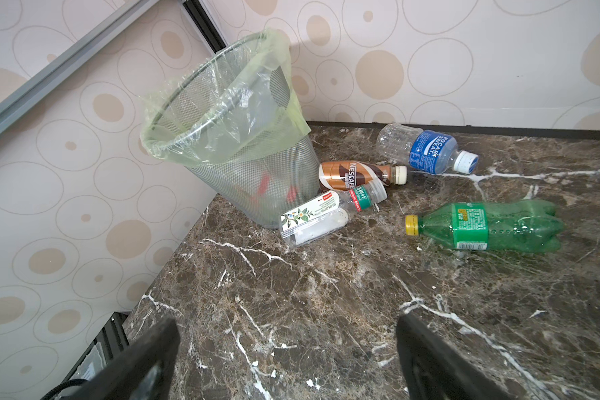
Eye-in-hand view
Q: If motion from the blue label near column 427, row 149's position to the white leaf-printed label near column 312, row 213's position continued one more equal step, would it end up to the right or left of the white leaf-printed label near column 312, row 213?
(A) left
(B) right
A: (A)
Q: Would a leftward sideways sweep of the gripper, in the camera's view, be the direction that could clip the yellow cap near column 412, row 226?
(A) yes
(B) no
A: (B)
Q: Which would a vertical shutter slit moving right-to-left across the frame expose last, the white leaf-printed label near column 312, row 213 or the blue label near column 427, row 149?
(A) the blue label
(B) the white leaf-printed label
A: (B)
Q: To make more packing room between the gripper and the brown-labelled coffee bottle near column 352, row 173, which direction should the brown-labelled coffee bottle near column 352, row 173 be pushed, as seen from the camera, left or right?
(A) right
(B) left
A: (A)
